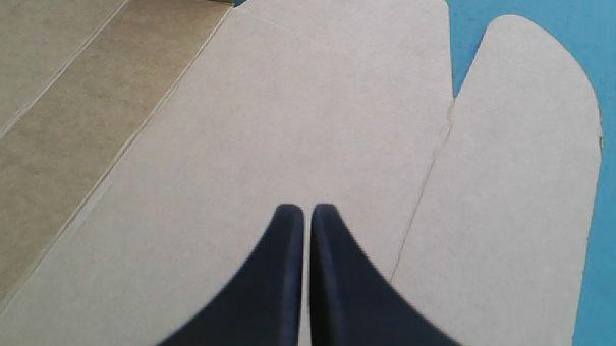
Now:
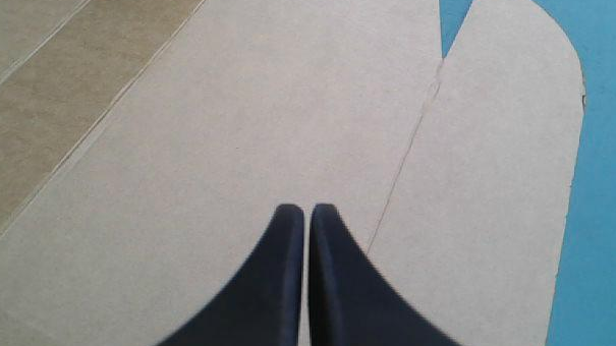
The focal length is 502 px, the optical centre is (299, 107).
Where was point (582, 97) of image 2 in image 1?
[600, 139]
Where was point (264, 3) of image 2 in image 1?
[269, 40]
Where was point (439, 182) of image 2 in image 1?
[452, 237]
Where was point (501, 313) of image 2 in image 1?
out of view
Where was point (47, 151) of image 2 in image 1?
[52, 210]
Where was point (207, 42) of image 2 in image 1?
[211, 85]
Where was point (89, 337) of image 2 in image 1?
out of view
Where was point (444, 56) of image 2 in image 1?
[455, 95]
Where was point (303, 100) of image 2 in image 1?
[311, 147]
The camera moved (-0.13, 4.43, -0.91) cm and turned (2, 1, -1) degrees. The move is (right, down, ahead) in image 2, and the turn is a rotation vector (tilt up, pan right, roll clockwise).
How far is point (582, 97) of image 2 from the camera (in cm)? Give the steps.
Same point in image 1: (600, 139)
Lens distortion: small
Corrected for the turn = (600, 139) rotated by (-2, -1, 1) degrees = (588, 161)
Disparity in y = 161 - 97 = 64 px
Pixels from centre = 161 - 107 = 54 px
Depth = (focal length * move down - pixels from centre * move ahead) / disparity = (502 * 4.43 - 54 * (-0.91)) / 64 = (2223.86 - (-49.14)) / 64 = 2273 / 64 = 35.5 cm
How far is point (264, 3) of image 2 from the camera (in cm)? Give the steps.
Same point in image 1: (269, 40)
Lens distortion: small
Corrected for the turn = (269, 40) rotated by (-2, -1, 1) degrees = (261, 57)
Disparity in y = 57 - 3 = 54 px
Pixels from centre = 57 - 107 = -50 px
Depth = (focal length * move down - pixels from centre * move ahead) / disparity = (502 * 4.43 - (-50) * (-0.91)) / 54 = (2223.86 - 45.5) / 54 = 2178.36 / 54 = 40.3 cm
